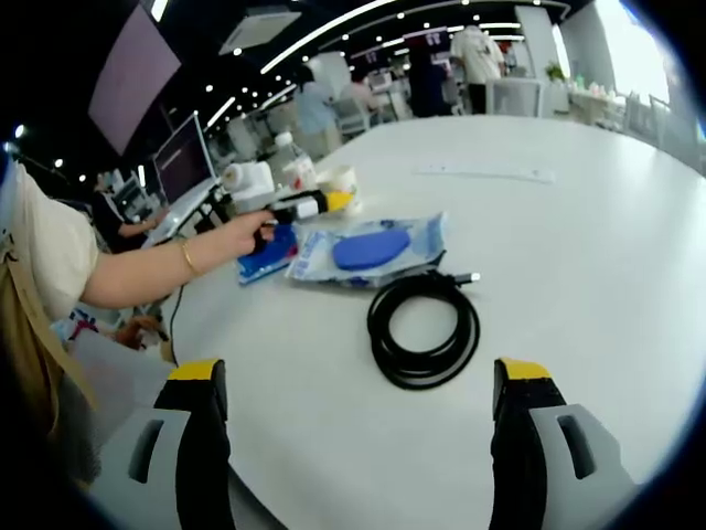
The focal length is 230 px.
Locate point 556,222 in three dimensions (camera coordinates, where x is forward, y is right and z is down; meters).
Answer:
(0.231, 0.270, -0.052)

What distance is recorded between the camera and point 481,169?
39.3 centimetres

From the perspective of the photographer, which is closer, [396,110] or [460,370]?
[460,370]

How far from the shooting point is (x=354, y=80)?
8.002 ft

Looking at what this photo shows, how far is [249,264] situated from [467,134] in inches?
26.72

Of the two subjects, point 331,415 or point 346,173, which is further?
point 346,173

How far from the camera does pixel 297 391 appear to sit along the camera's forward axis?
20.0 centimetres

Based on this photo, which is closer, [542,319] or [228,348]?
[542,319]

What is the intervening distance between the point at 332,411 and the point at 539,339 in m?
0.194

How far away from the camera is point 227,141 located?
3.972 m

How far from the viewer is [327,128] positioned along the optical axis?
269.1cm

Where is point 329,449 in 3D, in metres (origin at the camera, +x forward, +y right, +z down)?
(0.147, -0.024, 0.158)

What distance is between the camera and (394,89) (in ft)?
9.513

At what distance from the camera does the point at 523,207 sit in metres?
0.276

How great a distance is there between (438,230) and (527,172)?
0.277 metres

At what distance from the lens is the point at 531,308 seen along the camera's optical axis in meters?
0.175

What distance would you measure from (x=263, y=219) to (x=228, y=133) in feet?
16.987

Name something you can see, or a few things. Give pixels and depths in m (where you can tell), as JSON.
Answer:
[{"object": "packet", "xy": [371, 252], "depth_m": 0.295}, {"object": "coiled black cable", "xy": [425, 326]}, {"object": "cup", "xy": [341, 180], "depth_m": 0.366}, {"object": "table", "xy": [574, 232]}]
